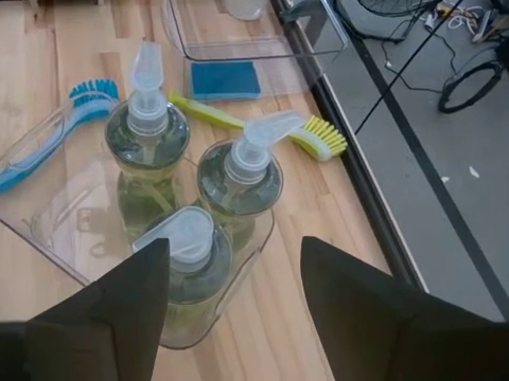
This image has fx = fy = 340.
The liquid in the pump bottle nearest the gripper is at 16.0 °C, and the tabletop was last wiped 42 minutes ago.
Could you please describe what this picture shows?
A gripper is positioned above a wooden table holding three pump bottles of greenish liquid in a clear bin, along with cleaning brushes, a flat teal pad and another clear container.
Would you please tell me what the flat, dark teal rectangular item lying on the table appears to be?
A sponge or scouring pad
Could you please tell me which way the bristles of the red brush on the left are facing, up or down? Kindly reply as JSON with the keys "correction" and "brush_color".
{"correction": "The brush on the left is not red; it is blue, and its bristles face up.", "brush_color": "blue"}
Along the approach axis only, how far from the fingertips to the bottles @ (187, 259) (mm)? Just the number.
64
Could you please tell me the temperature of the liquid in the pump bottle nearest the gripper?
The liquid in that bottle is at 16.0 °C.
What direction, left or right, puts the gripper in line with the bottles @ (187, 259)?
left
